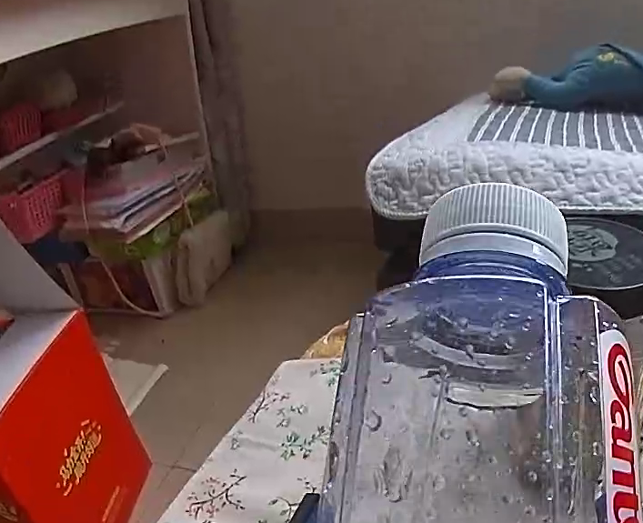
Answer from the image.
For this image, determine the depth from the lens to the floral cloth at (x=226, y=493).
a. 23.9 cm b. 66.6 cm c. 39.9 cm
c
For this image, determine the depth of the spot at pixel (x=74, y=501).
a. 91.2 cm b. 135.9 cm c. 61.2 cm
c
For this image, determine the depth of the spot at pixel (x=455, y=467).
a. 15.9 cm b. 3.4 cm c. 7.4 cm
c
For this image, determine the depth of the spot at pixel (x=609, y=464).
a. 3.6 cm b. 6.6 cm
b
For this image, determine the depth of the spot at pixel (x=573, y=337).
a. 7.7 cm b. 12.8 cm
a
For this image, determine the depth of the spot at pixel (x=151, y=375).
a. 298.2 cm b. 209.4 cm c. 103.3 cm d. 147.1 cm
c
